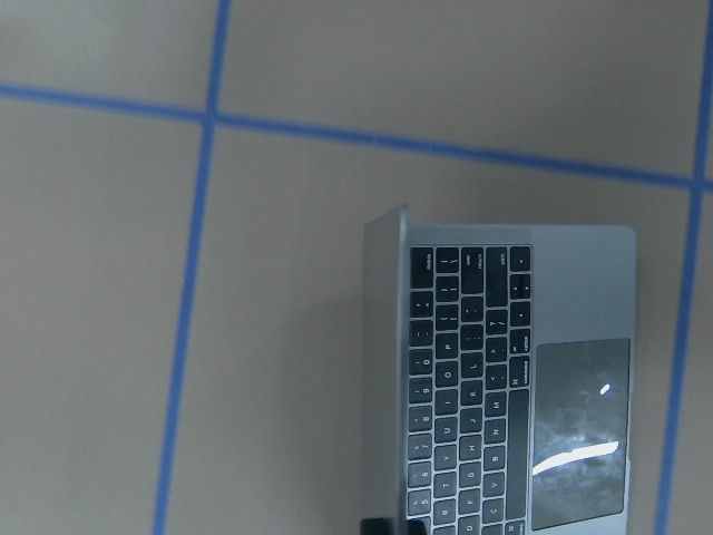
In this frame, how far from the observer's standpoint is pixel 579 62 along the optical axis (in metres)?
0.422

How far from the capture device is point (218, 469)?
41.4 cm

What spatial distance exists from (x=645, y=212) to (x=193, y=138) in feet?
1.216

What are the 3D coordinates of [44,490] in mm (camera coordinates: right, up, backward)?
(-252, -178, -415)

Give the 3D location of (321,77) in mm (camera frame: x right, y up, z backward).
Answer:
(-28, 155, -418)

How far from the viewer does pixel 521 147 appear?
0.420m

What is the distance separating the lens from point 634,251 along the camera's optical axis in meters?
0.390

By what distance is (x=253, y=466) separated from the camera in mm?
413

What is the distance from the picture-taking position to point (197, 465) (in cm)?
41.4

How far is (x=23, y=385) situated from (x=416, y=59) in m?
0.414

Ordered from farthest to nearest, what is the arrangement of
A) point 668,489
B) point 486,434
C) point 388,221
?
point 668,489
point 486,434
point 388,221

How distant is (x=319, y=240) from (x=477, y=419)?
7.17 inches

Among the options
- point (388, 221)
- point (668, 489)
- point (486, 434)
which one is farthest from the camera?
point (668, 489)

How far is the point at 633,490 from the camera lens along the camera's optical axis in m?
0.407

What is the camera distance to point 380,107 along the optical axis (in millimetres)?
420

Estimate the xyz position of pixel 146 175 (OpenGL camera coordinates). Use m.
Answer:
(-0.171, 0.077, -0.422)

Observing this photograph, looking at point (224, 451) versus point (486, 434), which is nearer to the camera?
point (486, 434)

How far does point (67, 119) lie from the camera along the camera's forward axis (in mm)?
425

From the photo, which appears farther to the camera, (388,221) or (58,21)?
(58,21)

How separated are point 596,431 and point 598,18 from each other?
0.328m

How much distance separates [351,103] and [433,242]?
0.500 ft

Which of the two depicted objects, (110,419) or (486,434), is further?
(110,419)

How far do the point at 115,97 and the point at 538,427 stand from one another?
1.364 ft
